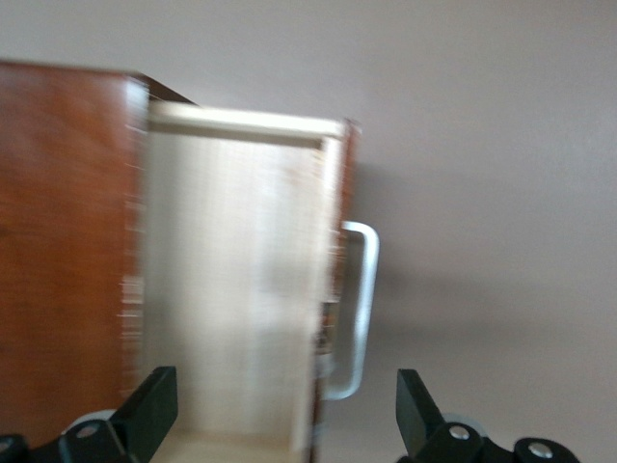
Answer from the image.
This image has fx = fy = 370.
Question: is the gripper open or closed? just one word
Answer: open

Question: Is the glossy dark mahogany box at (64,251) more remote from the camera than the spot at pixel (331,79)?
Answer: Nope

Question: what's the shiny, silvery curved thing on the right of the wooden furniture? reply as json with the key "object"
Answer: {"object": "handle"}

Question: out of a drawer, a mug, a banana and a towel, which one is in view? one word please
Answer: drawer

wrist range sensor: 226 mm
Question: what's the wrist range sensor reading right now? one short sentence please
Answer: the wrist range sensor reads 226 mm.

